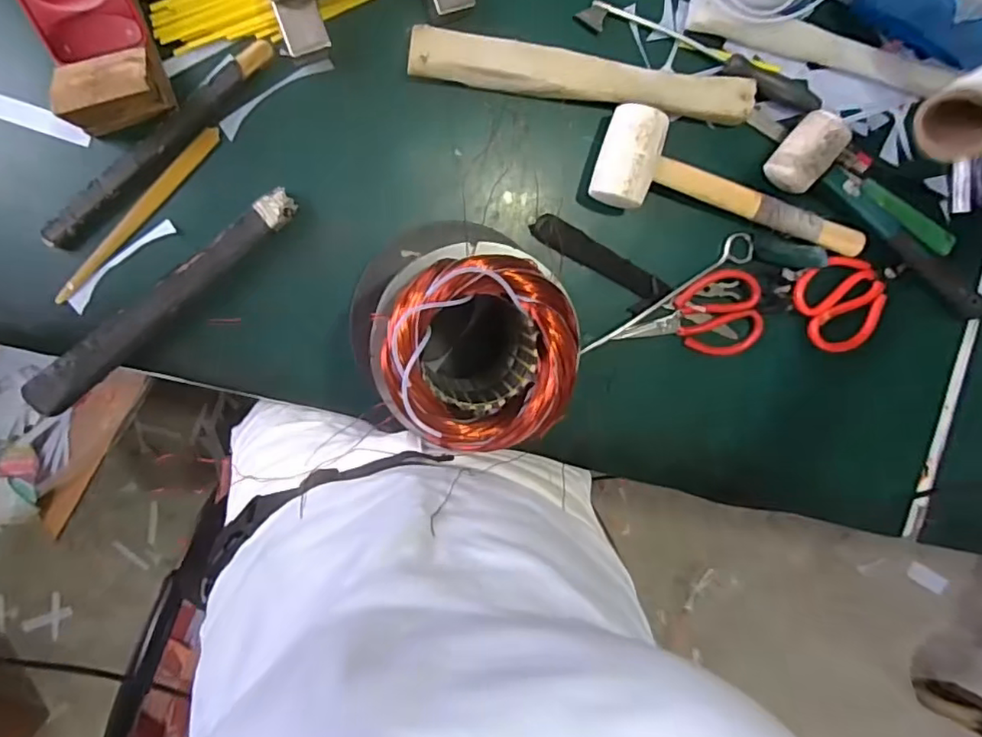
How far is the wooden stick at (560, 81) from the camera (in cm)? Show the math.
Opposite edges: (409, 50), (753, 108)
Physical size ≈ 33.6 cm
Size in pixels = sqrt((753 - 409)^2 + (108 - 50)^2) = 349 px
Focal length ≈ 580 px
Distance from the camera = focal length * physical size / size in pixels = 580 * 33.6 / 349 = 55.8 cm
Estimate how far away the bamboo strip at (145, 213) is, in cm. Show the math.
Opposite edges: (218, 128), (56, 303)
Physical size ≈ 22.2 cm
Size in pixels = sqrt((218 - 56)^2 + (303 - 128)^2) = 238 px
Distance from the camera = focal length * physical size / size in pixels = 580 * 22.2 / 238 = 54.1 cm
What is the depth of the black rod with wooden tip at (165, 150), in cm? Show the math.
Opposite edges: (48, 246), (274, 48)
Physical size ≈ 27.5 cm
Size in pixels = sqrt((274 - 48)^2 + (246 - 48)^2) = 300 px
Distance from the camera = focal length * physical size / size in pixels = 580 * 27.5 / 300 = 53.2 cm
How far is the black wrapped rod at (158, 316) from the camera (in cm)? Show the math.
Opposite edges: (31, 408), (294, 200)
Physical size ≈ 30.9 cm
Size in pixels = sqrt((294 - 31)^2 + (408 - 200)^2) = 335 px
Distance from the camera = focal length * physical size / size in pixels = 580 * 30.9 / 335 = 53.5 cm
